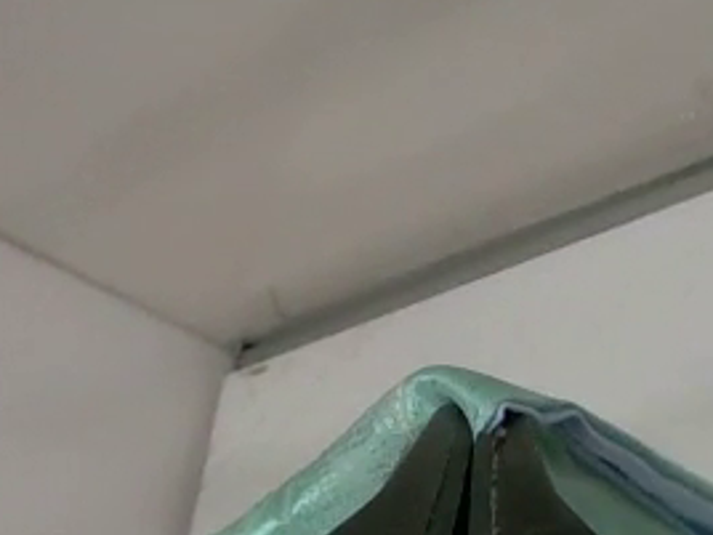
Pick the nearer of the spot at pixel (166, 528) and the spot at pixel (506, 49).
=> spot at pixel (506, 49)
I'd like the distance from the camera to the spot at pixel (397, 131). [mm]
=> 829
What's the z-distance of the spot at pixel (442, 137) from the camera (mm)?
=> 826
